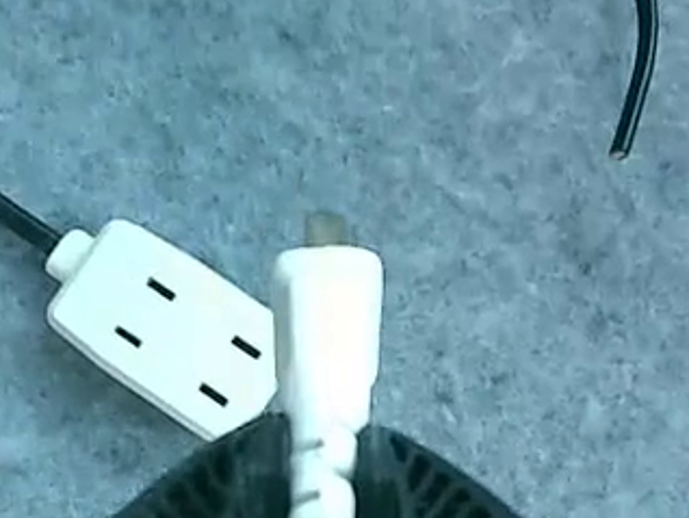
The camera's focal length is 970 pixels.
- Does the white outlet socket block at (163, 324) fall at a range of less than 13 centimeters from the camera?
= No.
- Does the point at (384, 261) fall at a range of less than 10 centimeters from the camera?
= No.
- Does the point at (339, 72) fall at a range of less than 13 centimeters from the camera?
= No.
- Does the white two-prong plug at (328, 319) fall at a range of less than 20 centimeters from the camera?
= Yes.
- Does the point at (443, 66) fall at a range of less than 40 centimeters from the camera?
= Yes.
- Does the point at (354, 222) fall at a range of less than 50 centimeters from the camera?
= Yes.
